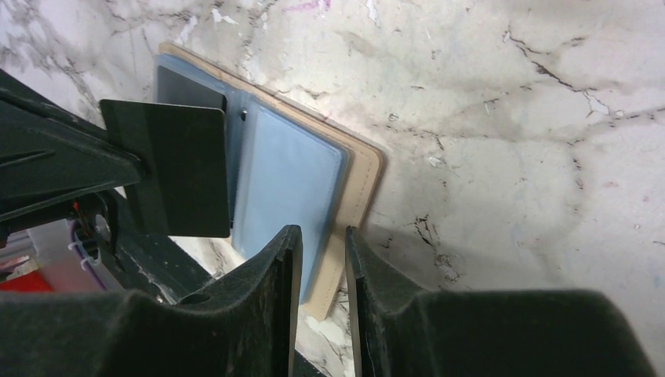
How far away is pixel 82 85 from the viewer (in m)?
0.296

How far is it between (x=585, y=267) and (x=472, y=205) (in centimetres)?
3.9

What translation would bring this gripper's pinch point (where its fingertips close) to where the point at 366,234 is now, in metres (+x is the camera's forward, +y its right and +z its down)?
(0.006, 0.020, 0.001)

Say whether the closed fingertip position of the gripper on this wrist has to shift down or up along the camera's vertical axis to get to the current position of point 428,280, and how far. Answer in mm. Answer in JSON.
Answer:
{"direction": "down", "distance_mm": 19}

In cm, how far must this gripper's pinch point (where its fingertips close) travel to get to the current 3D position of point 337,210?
1.4

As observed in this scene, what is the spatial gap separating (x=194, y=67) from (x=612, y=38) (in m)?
0.179

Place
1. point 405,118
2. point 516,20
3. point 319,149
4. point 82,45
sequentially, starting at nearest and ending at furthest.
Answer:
1. point 516,20
2. point 405,118
3. point 319,149
4. point 82,45

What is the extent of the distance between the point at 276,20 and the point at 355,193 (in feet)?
0.279

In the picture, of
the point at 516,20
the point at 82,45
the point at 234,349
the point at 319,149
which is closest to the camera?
the point at 234,349

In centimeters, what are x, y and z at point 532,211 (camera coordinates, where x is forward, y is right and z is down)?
(11.2, 6.5, 0.7)

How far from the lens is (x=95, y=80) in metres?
0.280

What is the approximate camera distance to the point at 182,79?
0.184 meters

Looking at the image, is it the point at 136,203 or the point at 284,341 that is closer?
the point at 284,341

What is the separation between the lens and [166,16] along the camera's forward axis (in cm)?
19.9

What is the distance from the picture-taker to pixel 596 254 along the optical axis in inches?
4.10

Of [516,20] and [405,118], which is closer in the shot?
[516,20]

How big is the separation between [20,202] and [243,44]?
5.16 inches

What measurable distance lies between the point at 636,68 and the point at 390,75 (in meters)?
0.071

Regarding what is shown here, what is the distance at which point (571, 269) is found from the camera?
0.109 metres

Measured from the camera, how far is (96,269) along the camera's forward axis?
16.59 inches

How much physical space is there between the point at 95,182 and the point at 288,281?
0.119m

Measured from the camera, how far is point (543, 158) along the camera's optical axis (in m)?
0.106

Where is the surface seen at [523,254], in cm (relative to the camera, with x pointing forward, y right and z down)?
(11.7, 6.5, 2.2)

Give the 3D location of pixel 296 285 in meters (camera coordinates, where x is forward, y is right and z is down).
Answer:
(0.129, -0.015, 0.036)

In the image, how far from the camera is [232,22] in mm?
169

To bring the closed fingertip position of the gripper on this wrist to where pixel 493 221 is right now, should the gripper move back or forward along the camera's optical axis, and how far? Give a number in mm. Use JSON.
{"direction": "back", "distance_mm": 29}
